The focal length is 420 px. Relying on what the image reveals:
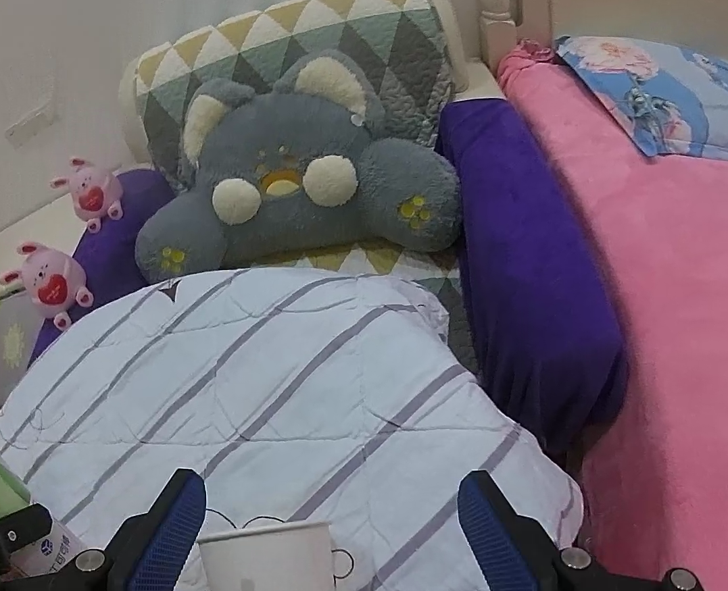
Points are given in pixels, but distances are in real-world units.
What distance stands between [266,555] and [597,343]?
0.404 metres

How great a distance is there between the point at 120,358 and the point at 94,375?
0.033 meters

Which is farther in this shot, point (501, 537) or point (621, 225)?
point (621, 225)

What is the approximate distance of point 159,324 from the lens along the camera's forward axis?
330mm

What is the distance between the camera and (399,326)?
0.288 m

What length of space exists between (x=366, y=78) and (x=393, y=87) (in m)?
0.062

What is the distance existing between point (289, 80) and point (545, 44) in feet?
1.964

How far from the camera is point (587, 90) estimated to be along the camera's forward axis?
0.700m

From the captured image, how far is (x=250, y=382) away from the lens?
0.277m

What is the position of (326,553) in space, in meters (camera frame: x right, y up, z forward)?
(-0.016, -0.118, 0.166)

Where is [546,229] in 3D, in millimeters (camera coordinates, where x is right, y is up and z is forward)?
(235, 93, 502)

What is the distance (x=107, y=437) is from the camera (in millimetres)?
272

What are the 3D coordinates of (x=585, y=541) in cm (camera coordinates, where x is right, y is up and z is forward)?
(33.4, -33.7, 46.7)

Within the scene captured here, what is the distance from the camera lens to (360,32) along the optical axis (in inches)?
27.56

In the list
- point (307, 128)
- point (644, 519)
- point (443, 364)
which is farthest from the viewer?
point (307, 128)

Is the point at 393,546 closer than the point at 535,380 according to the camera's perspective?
Yes

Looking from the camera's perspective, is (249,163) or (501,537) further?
(249,163)

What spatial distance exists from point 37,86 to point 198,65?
1.928 feet

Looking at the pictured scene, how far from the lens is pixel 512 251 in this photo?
0.495 meters

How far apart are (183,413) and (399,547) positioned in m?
0.179

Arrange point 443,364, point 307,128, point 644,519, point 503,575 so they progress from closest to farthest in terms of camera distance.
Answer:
point 503,575, point 443,364, point 644,519, point 307,128

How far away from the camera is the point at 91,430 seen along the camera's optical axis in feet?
0.915

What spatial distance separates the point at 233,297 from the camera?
329 millimetres
